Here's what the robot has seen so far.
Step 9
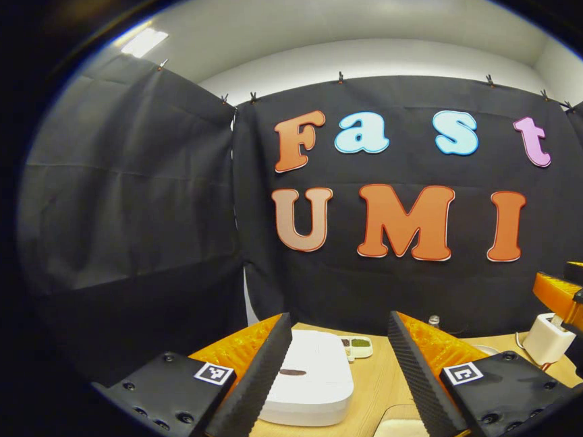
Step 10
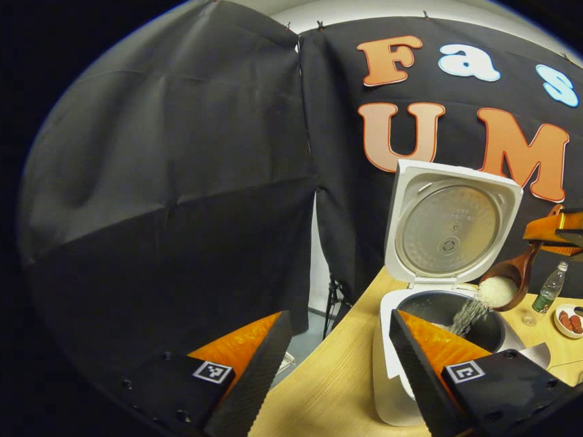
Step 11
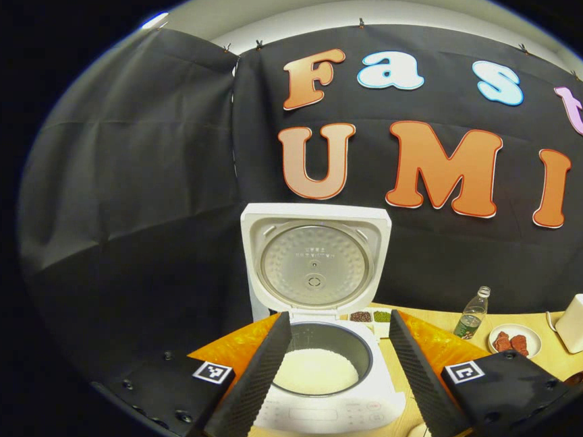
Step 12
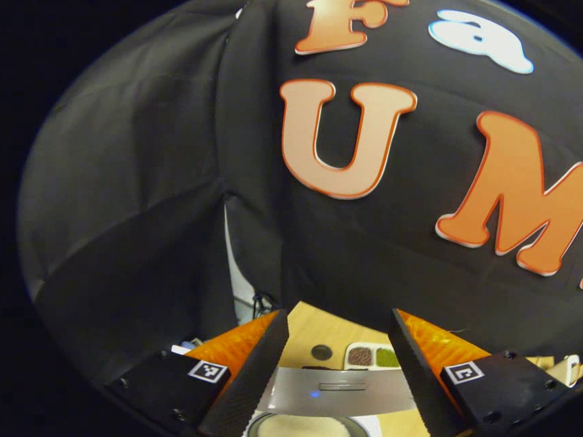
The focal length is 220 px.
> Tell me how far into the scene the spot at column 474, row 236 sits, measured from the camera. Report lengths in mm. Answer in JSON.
{"value_mm": 333}
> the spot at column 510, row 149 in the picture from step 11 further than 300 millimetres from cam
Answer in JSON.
{"value": true}
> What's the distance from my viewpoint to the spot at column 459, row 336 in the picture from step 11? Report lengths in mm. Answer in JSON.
{"value_mm": 341}
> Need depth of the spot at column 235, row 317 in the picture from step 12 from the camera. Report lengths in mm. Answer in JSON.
{"value_mm": 1145}
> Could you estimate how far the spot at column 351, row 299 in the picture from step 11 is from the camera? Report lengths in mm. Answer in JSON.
{"value_mm": 401}
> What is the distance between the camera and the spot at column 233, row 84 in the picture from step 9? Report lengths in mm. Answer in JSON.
{"value_mm": 1352}
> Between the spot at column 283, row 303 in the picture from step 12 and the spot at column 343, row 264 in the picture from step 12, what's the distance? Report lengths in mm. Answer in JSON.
{"value_mm": 567}
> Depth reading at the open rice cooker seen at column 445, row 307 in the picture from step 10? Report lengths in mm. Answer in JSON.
{"value_mm": 325}
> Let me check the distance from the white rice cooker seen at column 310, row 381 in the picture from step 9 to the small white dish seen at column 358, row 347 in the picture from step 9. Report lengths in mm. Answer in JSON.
{"value_mm": 299}
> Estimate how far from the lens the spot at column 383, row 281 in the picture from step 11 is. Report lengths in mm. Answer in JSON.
{"value_mm": 713}
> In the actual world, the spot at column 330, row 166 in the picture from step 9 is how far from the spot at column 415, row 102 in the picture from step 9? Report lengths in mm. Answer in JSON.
{"value_mm": 513}
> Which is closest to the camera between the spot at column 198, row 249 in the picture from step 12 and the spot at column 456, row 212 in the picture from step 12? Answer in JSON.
{"value": "spot at column 456, row 212 in the picture from step 12"}
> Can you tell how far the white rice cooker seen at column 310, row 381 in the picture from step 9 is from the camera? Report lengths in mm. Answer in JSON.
{"value_mm": 432}
